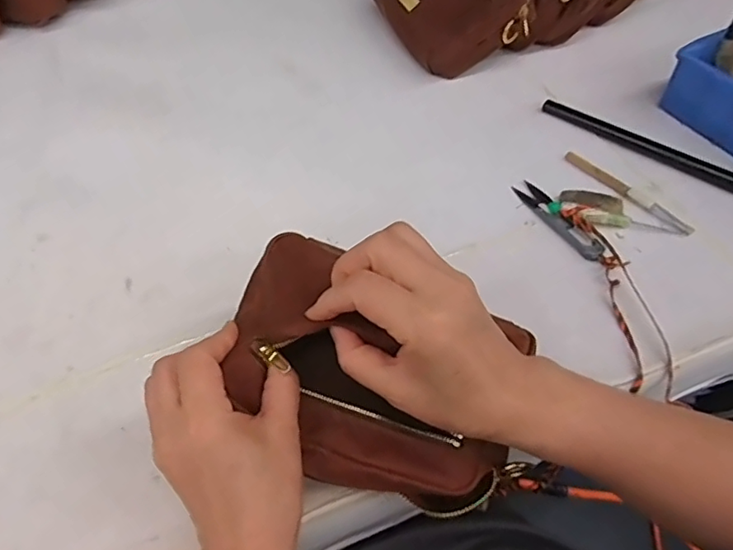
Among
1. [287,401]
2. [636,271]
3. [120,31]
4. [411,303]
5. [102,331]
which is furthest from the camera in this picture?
[120,31]

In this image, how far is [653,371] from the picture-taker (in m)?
0.421

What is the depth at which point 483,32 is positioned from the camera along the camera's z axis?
0.621 m

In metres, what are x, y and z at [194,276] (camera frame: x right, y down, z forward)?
(-0.146, 0.002, 0.460)

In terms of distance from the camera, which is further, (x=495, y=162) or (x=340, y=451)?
(x=495, y=162)

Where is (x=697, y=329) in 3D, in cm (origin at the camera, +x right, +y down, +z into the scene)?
(25.1, 4.3, 45.0)

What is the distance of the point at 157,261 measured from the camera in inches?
18.55

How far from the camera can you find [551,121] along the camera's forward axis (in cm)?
59.7

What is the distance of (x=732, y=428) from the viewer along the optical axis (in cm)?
34.1

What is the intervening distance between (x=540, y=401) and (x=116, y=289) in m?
0.341

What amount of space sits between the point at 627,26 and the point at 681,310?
1.298 feet

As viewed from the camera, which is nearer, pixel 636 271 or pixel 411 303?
pixel 411 303

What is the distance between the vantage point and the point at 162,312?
0.435m

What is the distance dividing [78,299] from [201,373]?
223 mm

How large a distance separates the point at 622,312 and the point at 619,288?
0.069ft

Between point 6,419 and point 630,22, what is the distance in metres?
0.762

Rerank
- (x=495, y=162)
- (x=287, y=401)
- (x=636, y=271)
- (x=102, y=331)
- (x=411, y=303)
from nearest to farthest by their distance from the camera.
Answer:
(x=411, y=303) < (x=287, y=401) < (x=102, y=331) < (x=636, y=271) < (x=495, y=162)

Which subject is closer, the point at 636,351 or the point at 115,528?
the point at 115,528

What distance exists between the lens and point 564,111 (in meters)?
0.601

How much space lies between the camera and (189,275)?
18.17 inches

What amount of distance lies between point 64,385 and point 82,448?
56 mm

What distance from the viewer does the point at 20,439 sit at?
0.369 meters

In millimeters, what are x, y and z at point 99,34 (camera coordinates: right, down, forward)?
(-343, -306, 695)
